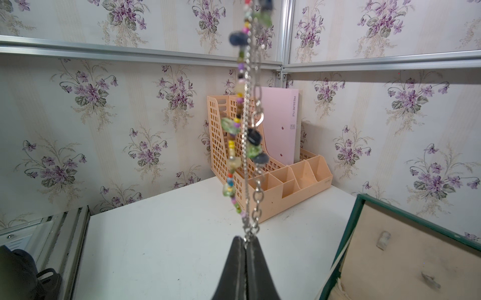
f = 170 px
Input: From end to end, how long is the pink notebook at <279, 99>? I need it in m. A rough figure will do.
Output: 0.22
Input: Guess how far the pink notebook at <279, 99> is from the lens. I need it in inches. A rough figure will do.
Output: 20
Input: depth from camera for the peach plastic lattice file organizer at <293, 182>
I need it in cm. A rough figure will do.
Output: 50
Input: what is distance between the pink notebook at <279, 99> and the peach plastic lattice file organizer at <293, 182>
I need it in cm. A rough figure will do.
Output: 24
